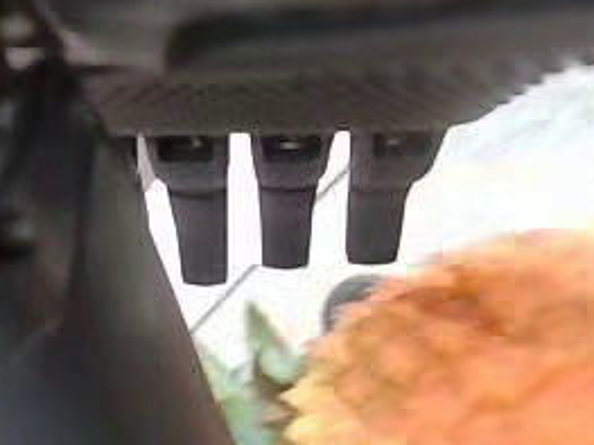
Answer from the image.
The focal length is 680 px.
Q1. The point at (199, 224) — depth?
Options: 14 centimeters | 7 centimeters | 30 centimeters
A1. 14 centimeters

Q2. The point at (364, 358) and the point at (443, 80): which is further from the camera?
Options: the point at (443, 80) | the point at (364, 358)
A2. the point at (364, 358)

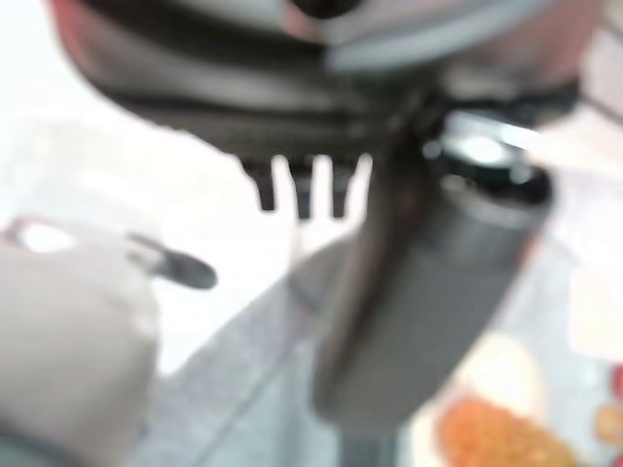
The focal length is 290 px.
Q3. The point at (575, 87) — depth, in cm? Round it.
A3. 4 centimeters

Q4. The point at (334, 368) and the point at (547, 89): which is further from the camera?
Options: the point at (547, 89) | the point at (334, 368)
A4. the point at (334, 368)

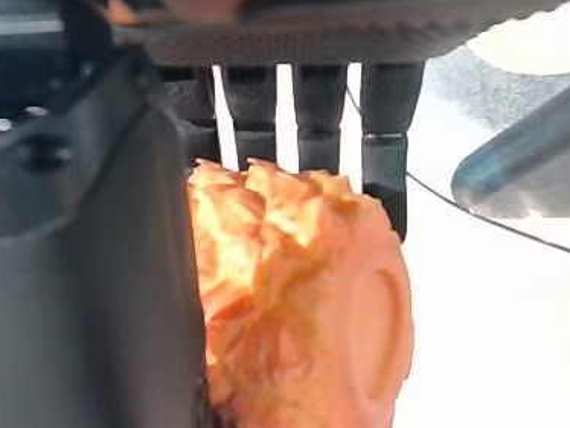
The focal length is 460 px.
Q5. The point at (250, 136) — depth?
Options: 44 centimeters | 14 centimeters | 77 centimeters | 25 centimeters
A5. 14 centimeters

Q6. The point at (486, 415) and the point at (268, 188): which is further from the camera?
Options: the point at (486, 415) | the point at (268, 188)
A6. the point at (486, 415)

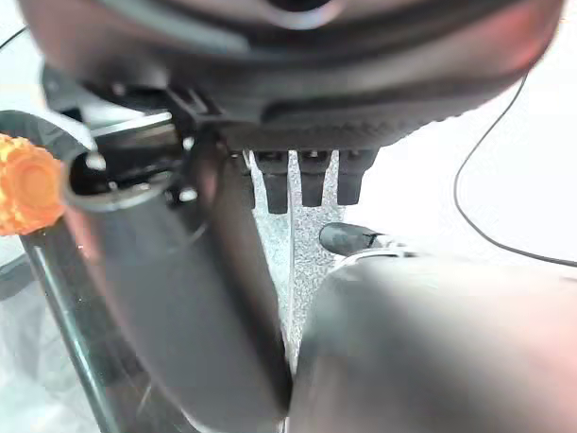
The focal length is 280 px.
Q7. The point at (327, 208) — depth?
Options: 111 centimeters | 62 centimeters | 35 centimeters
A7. 62 centimeters

